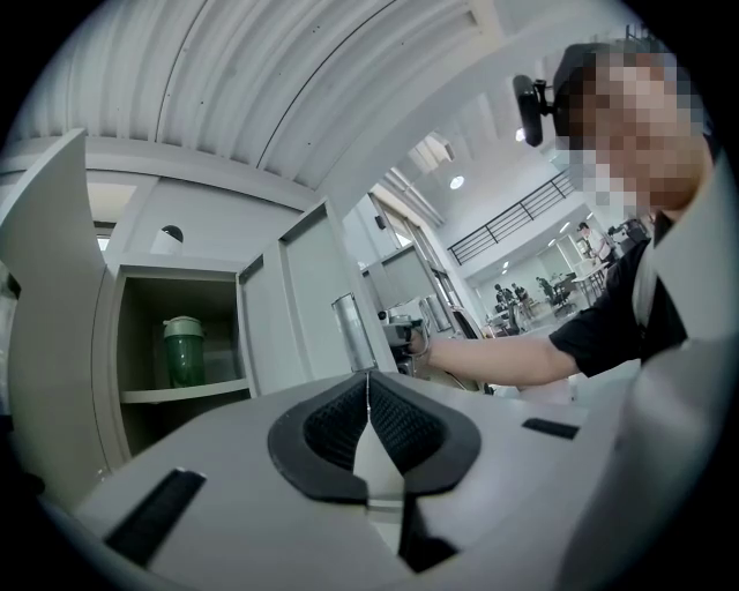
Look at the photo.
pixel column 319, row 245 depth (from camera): 251 mm
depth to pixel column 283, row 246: 283 mm
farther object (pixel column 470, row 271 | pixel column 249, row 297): pixel column 470, row 271
